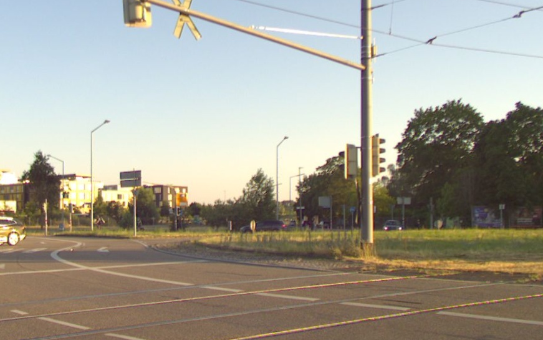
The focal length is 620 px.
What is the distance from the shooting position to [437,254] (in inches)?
794

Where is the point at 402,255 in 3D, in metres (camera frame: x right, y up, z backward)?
(3.71, -2.45, -19.37)

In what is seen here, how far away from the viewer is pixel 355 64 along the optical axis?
60.4 feet

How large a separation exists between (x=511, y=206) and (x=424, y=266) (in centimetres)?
7467

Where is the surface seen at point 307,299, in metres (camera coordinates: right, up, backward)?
(0.56, -2.07, -10.51)

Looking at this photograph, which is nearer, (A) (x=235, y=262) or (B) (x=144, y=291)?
(B) (x=144, y=291)

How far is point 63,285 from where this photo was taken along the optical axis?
12462mm

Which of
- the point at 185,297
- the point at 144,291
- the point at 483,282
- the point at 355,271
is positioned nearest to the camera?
the point at 185,297

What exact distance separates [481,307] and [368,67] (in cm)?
1018

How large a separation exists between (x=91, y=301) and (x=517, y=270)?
32.5 feet

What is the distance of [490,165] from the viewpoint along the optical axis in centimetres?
8488

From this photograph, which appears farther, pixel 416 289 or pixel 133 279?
pixel 133 279

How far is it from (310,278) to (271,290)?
6.95 ft

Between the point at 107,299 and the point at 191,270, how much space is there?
19.8 feet

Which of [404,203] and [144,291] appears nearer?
[144,291]

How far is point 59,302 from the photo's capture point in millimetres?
10193

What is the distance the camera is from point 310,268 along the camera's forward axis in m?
16.1

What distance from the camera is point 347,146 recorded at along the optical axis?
1856 cm

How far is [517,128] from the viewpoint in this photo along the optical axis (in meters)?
85.0

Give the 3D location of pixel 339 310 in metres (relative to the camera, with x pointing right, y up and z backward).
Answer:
(0.95, -2.00, -9.39)

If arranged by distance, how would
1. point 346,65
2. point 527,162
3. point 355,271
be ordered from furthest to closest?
point 527,162
point 346,65
point 355,271

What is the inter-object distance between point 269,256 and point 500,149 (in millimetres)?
69403

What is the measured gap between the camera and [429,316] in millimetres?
8851
